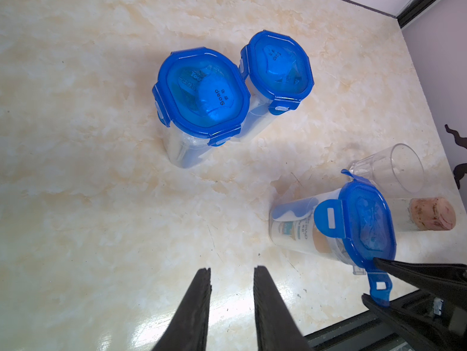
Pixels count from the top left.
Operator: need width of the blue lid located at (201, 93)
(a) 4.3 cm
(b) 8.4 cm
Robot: (b) 8.4 cm
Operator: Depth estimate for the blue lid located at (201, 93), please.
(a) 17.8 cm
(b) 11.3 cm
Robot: (a) 17.8 cm
